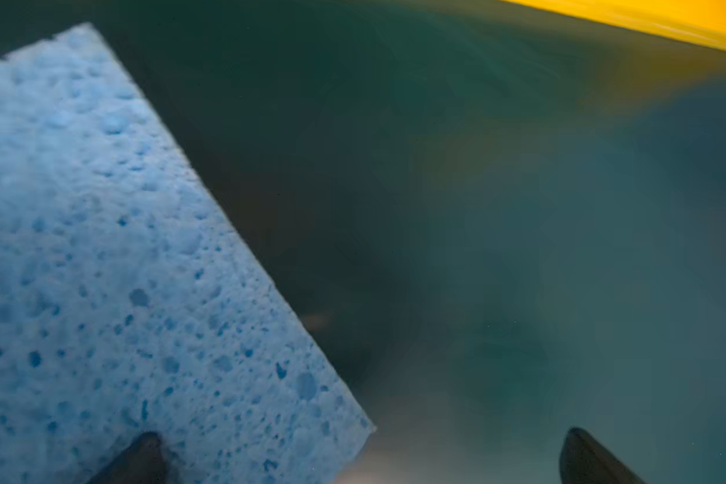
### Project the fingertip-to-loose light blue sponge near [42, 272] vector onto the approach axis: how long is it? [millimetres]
7 millimeters

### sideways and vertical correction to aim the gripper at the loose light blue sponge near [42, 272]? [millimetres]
66 millimeters left, then 41 millimeters up

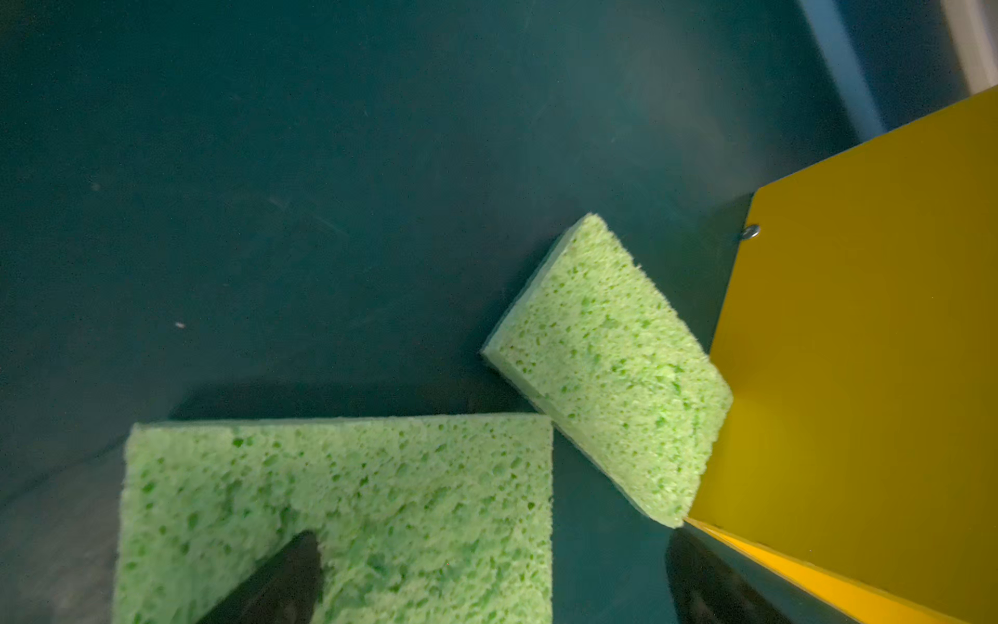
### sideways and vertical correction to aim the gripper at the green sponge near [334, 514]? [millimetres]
42 millimeters left, then 5 millimeters up

